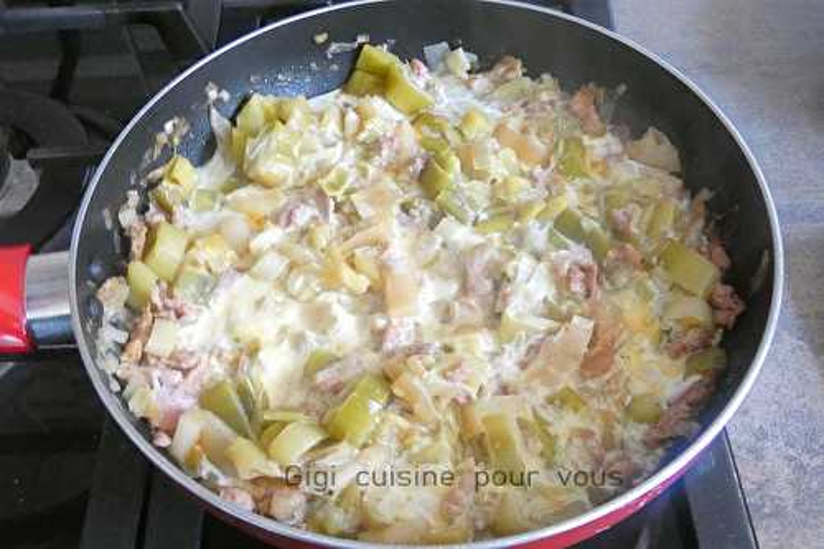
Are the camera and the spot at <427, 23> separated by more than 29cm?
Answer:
Yes.
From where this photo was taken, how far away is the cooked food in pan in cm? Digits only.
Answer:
53.8
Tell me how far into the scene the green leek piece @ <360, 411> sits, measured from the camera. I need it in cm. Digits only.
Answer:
49.2
